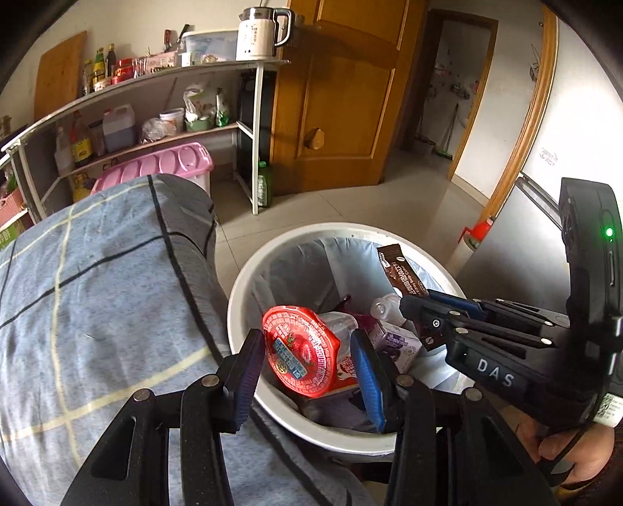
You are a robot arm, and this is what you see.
[request] Tell me how far it is between the white trash bin at (249, 283) and the wooden door at (343, 93). Say it as you would aloud.
[reply] forty-seven inches
[request] What's farther from the viewpoint: the white trash bin at (249, 283) or the spot at pixel (251, 240)?
[reply] the spot at pixel (251, 240)
[request] Which one's nearer, the red foil lid at (300, 350) or the spot at pixel (270, 282)?
[reply] the red foil lid at (300, 350)
[request] What is the depth value of the wooden door at (343, 93)? Say it as you would aloud.
[reply] thirty-seven inches
[request] Estimate depth: the spot at pixel (408, 286). Say it as you would aloud.
[reply] seven inches
[request] Which is the more distant of the spot at pixel (372, 135) and the spot at pixel (502, 353)?
[reply] the spot at pixel (372, 135)
